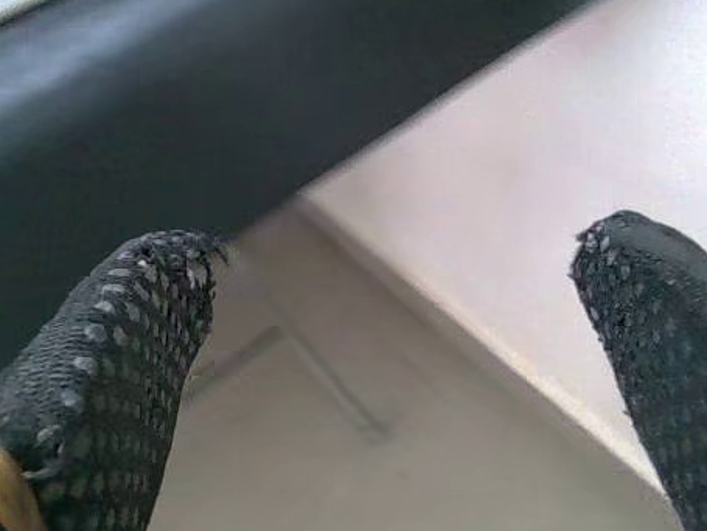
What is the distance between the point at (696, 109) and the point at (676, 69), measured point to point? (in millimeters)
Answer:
28 mm
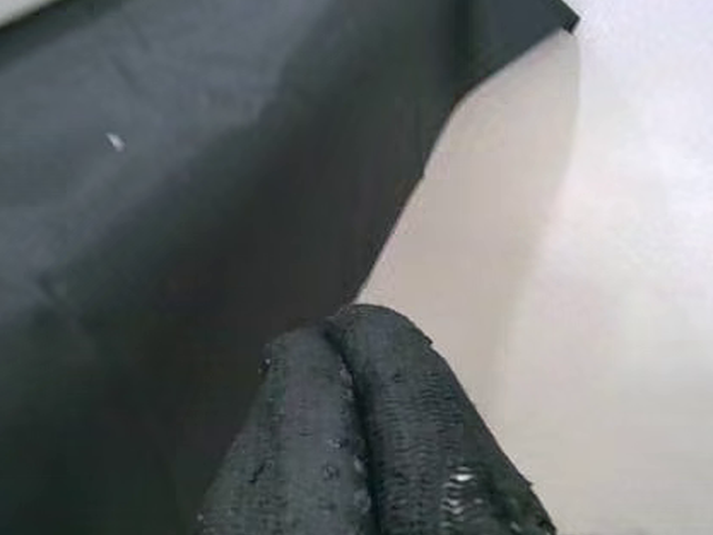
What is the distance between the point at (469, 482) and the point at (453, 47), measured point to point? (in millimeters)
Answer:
389 mm
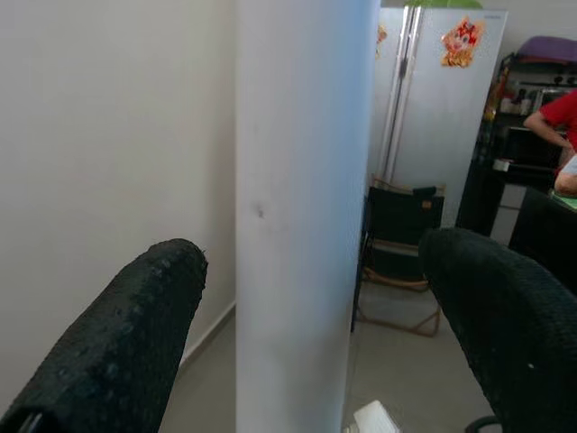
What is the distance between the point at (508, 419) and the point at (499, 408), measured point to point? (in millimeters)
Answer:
3 mm
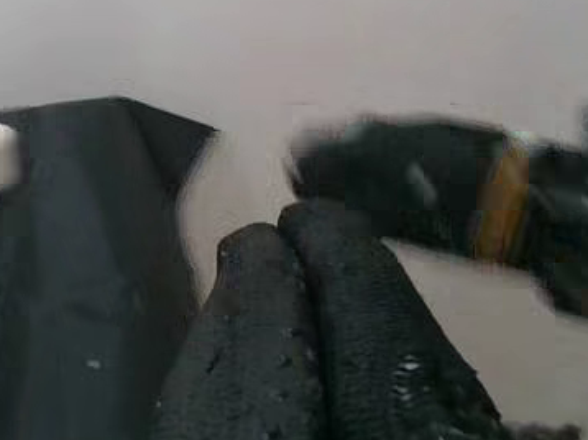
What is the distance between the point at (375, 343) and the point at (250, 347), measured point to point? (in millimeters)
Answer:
12 mm
